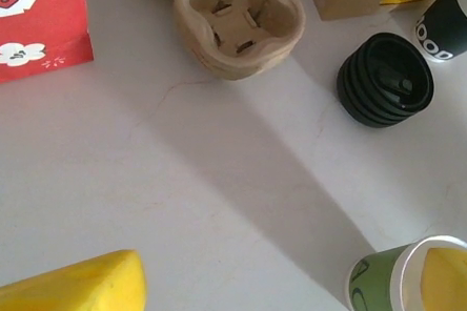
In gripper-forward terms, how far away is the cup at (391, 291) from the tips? approx. 14.7 cm
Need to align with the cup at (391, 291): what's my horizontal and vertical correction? right by 8.2 cm, down by 17.3 cm
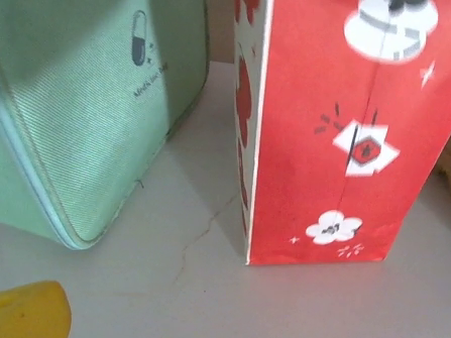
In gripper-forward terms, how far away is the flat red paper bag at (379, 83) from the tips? approx. 11.8 cm
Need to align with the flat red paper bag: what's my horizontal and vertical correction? right by 5.6 cm, up by 1.9 cm
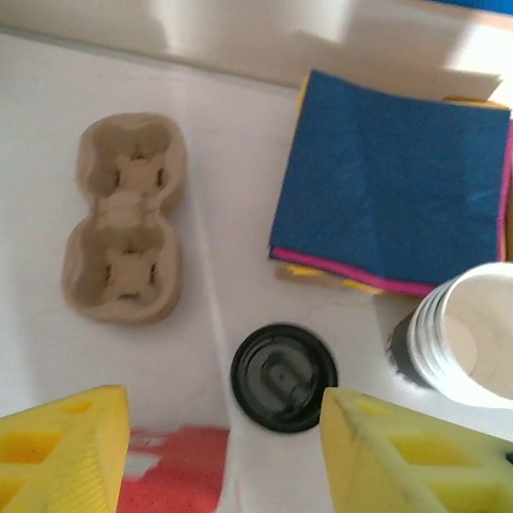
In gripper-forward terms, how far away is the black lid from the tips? approx. 21.0 cm
